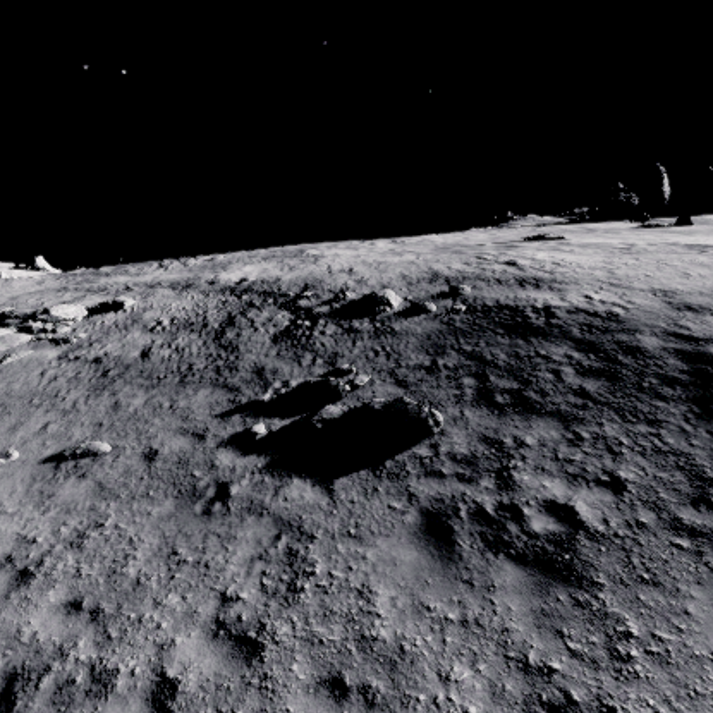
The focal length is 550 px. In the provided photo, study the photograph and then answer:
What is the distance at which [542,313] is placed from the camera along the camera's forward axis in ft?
54.0

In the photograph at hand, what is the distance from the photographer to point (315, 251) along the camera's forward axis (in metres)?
35.5

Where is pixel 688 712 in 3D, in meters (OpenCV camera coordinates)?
(3.22, 3.44, 5.24)

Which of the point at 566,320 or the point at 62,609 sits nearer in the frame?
the point at 62,609

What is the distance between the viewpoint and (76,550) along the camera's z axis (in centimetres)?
921

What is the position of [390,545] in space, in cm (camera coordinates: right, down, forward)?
(53, 280, 822)

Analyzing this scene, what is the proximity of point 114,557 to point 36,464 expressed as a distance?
4.18 metres

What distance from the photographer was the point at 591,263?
71.8ft

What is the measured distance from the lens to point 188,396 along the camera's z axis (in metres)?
14.3

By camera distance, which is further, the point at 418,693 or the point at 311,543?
the point at 311,543

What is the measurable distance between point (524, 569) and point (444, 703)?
7.18 feet

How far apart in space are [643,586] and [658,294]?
1282 centimetres

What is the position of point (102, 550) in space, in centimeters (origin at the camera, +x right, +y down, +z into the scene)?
(-406, 311, 913)

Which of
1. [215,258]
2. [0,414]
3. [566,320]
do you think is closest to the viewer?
[0,414]

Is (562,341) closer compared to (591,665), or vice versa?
(591,665)

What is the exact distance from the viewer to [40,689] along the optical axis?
679 centimetres

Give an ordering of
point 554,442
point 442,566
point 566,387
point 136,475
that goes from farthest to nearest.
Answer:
1. point 566,387
2. point 136,475
3. point 554,442
4. point 442,566

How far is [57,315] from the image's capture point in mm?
20102

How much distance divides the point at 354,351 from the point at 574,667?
10772mm

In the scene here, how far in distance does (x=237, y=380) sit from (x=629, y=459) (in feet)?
31.8

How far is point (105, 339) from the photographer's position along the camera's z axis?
18.8 m

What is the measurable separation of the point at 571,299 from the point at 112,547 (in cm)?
1438

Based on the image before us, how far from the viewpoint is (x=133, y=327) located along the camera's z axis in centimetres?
1983
